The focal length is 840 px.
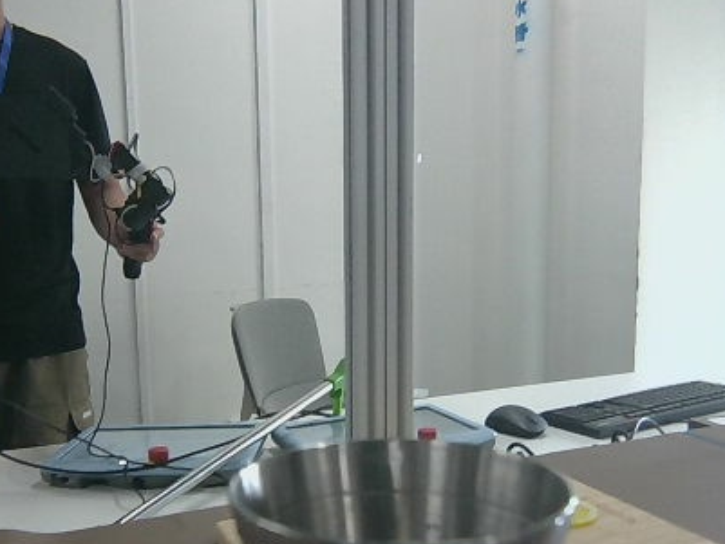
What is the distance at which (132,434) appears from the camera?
1275 mm

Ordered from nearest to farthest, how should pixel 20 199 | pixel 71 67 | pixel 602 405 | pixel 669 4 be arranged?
pixel 602 405 < pixel 20 199 < pixel 71 67 < pixel 669 4

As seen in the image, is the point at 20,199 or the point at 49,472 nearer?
the point at 49,472

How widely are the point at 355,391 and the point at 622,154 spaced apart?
2018 mm

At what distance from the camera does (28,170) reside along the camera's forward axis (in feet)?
4.006

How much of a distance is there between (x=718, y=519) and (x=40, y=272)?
4.355 feet

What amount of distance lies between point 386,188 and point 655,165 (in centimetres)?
198.3

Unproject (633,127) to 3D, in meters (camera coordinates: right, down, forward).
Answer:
(0.799, -0.425, 2.555)

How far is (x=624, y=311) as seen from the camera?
8.509 feet

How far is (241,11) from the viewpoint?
8.785 ft

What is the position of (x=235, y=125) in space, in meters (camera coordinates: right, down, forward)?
(-0.402, -0.463, 2.690)

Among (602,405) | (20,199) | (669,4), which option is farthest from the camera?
(669,4)

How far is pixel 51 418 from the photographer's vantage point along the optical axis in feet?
5.354

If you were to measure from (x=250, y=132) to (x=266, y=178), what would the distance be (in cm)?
15.0

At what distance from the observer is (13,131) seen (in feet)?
3.977

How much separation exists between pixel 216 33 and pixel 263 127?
0.316 meters

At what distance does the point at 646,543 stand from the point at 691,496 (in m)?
0.174

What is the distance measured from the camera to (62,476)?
112.1 centimetres

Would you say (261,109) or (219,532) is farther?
(261,109)

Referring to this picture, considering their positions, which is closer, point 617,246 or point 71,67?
point 71,67

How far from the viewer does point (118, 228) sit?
56.05 inches

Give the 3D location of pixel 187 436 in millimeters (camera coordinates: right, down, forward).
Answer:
(-268, 251, 1263)

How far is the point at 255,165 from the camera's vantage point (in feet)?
8.937
